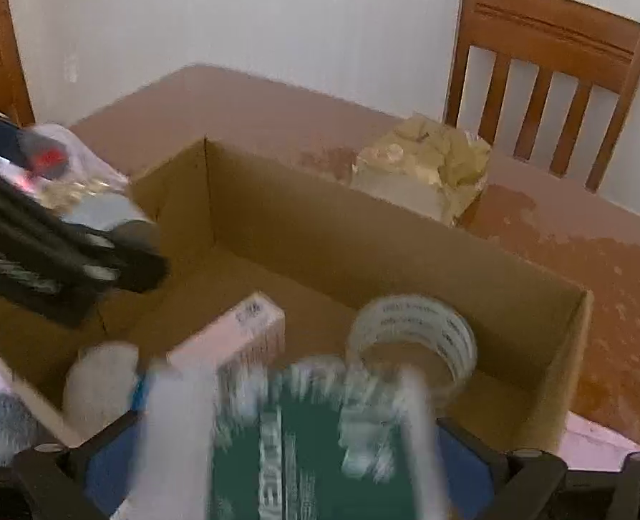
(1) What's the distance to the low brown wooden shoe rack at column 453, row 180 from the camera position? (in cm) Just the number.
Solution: can't see any low brown wooden shoe rack
(2) Length of the straight line joining the spot at column 446, row 339 and the spot at column 592, row 56? (in cm) Just the number.
Solution: 80.5
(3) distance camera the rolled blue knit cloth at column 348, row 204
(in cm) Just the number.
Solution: not in this picture
